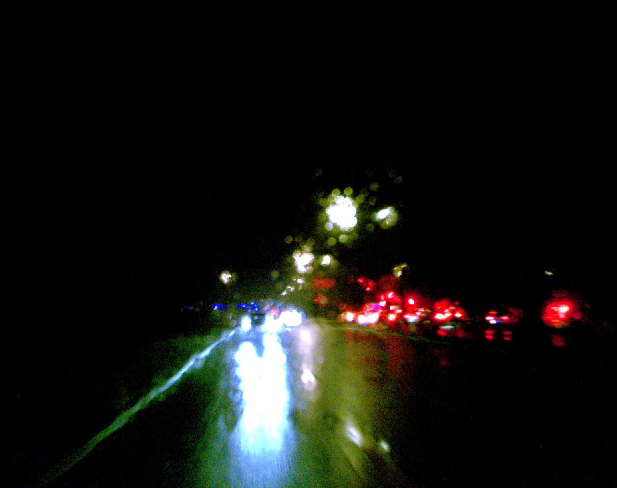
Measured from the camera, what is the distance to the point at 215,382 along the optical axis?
8.38 meters

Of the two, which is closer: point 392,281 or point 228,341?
point 228,341

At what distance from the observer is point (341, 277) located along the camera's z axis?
176 ft

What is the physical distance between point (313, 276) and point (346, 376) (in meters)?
44.6

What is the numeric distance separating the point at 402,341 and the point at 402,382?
11316 millimetres

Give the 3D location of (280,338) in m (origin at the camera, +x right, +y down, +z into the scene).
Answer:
(-1.78, 6.07, 23.26)

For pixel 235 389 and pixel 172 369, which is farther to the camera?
pixel 172 369

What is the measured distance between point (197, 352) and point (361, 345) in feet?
26.3

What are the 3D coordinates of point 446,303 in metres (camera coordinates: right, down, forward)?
(20.95, 9.19, 58.55)

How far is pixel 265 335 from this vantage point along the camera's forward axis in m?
21.5

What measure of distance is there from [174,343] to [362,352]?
886 centimetres

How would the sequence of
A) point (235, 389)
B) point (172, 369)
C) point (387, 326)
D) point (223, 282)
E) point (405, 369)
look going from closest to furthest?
point (235, 389), point (172, 369), point (405, 369), point (387, 326), point (223, 282)

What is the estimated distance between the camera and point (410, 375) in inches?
368

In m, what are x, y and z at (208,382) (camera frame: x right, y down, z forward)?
(-2.48, 3.38, 8.41)

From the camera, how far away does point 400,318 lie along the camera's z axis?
31029 millimetres

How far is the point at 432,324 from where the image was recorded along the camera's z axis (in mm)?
30419

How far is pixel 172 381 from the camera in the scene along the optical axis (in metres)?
8.19

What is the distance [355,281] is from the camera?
63.7m

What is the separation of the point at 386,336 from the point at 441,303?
39.3m

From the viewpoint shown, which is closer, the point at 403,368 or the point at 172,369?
the point at 172,369

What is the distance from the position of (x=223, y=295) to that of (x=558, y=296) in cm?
5046

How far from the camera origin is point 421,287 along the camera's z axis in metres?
62.0

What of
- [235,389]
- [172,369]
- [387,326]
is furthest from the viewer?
[387,326]
